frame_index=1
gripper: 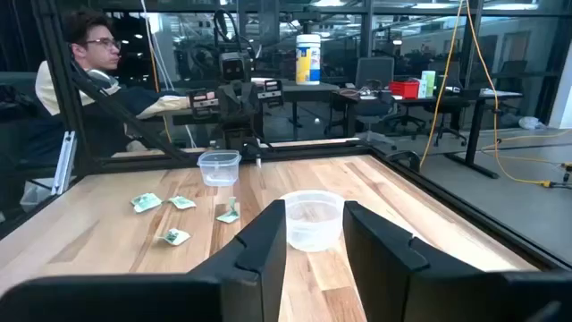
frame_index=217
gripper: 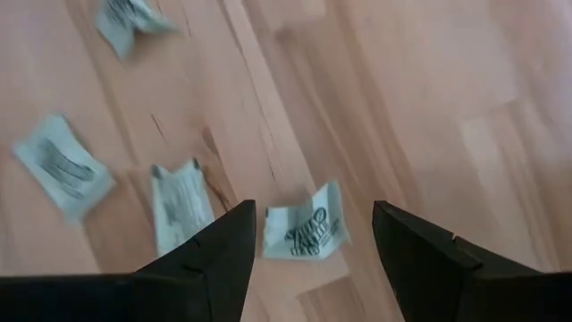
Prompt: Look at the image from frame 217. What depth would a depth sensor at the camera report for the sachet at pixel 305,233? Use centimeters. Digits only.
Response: 17

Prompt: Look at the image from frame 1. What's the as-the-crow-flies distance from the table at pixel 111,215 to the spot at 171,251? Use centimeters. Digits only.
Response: 18

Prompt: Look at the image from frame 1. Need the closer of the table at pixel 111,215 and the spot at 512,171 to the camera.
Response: table at pixel 111,215

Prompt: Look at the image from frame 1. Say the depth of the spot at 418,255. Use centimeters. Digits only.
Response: 6

